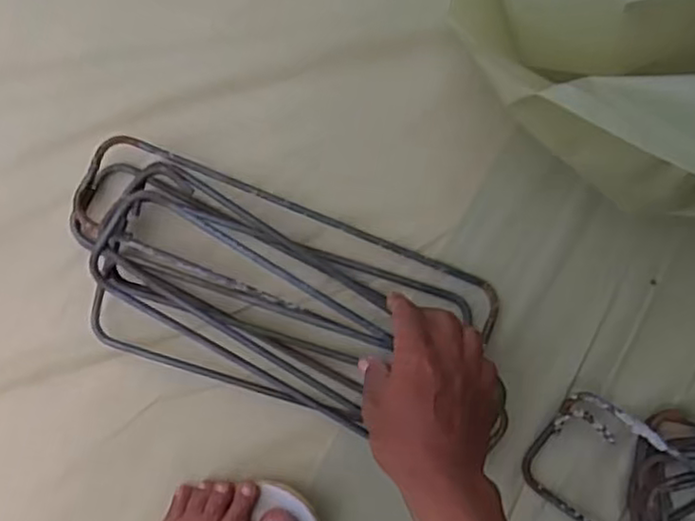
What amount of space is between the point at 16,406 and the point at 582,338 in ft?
1.632

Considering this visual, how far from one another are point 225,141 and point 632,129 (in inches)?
13.31

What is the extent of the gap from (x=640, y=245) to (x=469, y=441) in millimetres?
260

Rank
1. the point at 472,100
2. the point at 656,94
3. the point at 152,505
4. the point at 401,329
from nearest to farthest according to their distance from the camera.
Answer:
the point at 656,94 < the point at 401,329 < the point at 472,100 < the point at 152,505

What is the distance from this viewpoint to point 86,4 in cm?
59.7

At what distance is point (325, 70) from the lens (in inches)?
22.63

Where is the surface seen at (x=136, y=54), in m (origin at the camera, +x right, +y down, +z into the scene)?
(-0.179, -0.175, 0.592)

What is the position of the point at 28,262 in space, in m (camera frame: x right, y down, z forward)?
(-0.271, 0.002, 0.597)

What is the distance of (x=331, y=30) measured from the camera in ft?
1.861

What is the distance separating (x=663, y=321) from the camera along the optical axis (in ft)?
1.875

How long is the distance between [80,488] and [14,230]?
0.234 metres

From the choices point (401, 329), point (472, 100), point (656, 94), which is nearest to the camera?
point (656, 94)

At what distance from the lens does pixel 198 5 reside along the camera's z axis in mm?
587

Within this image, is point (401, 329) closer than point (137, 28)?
Yes

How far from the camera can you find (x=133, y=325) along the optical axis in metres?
0.602

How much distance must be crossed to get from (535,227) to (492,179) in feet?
0.179

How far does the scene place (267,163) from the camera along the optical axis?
23.25 inches

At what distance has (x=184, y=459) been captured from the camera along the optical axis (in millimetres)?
606

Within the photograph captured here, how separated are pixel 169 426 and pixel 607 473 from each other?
0.379m

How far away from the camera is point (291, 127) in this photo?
1.922ft

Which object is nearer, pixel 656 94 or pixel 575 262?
pixel 656 94

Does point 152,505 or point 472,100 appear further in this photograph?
point 152,505

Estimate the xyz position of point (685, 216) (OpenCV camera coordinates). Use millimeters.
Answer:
(281, -37, 560)
